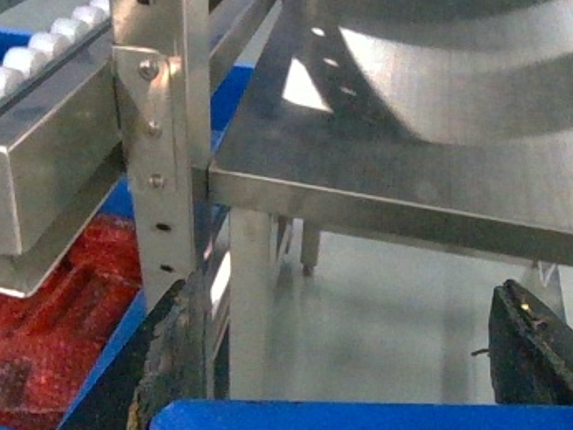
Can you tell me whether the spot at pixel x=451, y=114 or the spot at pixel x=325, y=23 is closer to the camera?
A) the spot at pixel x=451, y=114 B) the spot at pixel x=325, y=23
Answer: A) the spot at pixel x=451, y=114
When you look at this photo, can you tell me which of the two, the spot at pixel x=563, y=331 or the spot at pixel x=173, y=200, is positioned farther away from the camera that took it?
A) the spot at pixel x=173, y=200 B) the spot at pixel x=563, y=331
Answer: A) the spot at pixel x=173, y=200
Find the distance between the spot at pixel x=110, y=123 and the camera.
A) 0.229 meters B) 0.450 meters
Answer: B) 0.450 meters
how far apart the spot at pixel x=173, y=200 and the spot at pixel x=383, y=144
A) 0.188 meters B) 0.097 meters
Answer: A) 0.188 meters
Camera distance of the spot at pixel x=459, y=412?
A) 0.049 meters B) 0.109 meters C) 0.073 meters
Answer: C) 0.073 meters
